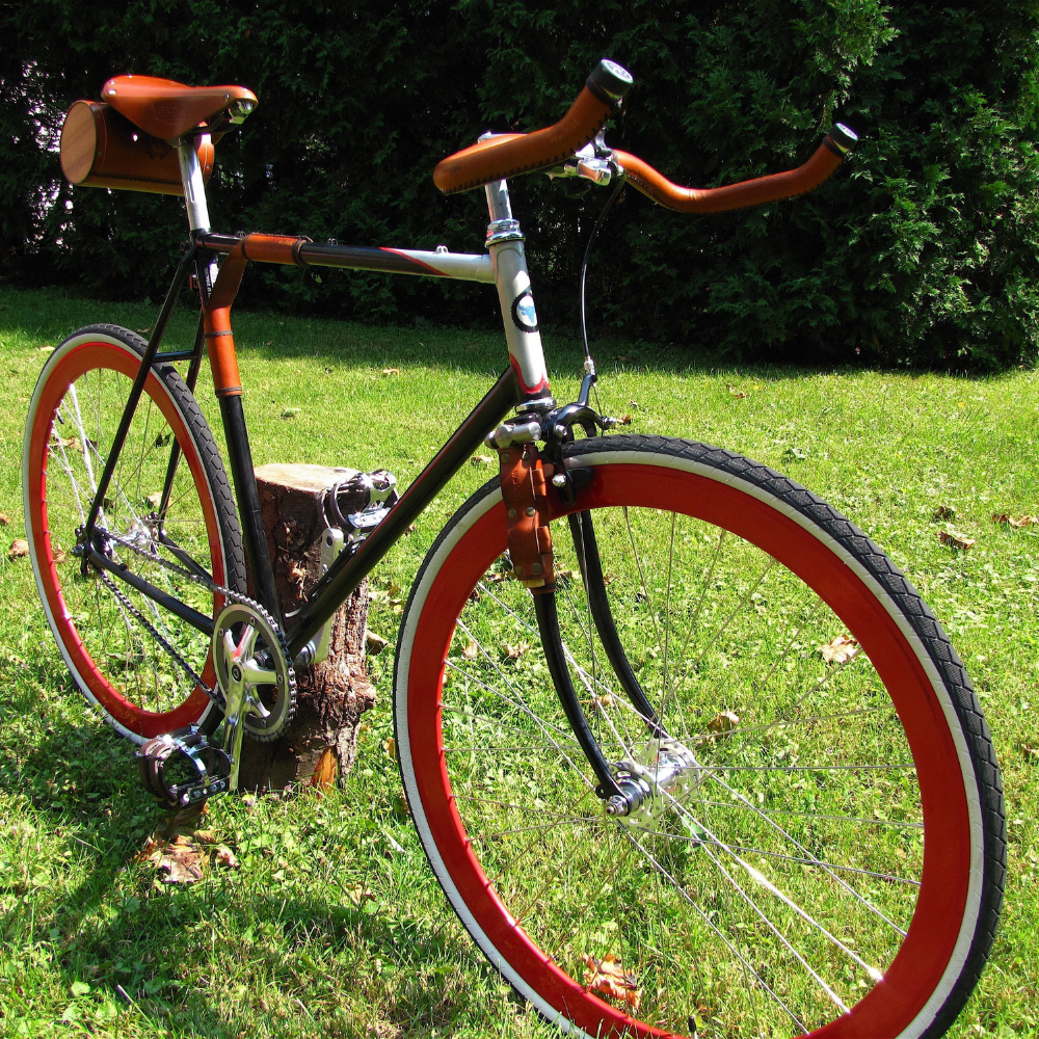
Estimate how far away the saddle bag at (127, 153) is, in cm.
201.4
